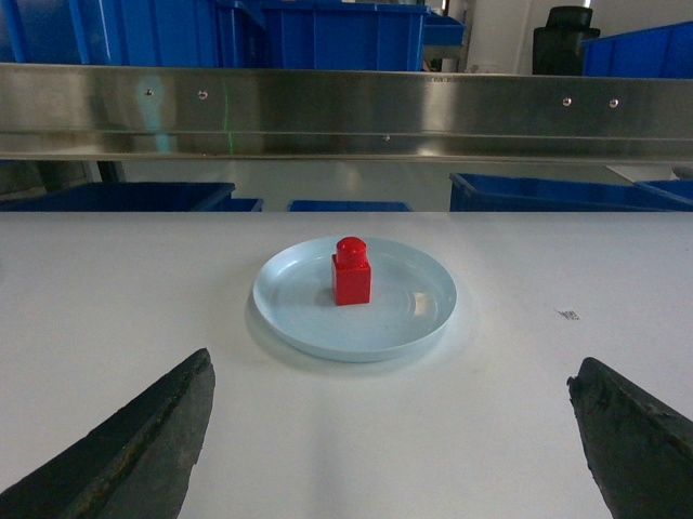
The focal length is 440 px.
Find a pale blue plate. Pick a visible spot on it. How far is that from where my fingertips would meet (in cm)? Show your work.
Where the fingertips would meet: pixel (391, 368), depth ≈ 10.1 cm
Pale blue plate: pixel (412, 308), depth ≈ 39.7 cm
Forward = object depth - fingertip depth = 39.7 - 10.1 = 29.6 cm
Right of the fingertips ≈ 4.5 cm
Down from the fingertips ≈ 1.2 cm
Straight-line distance = sqrt(forward^2 + right^2 + down^2) = sqrt(29.6^2 + 4.5^2 + 1.2^2) = 30.0 cm
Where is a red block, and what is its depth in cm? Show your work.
Pixel: (352, 274)
Edge pixels: (350, 236), (353, 304)
Size in the image = sqrt((353 - 350)^2 + (304 - 236)^2) = 68 px
Actual size ≈ 6.2 cm
Depth = focal length * actual size / size in the image = 440 * 6.2 / 68 = 40.1 cm
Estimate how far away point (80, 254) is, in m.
0.476
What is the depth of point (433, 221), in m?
0.578
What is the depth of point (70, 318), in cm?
38.3
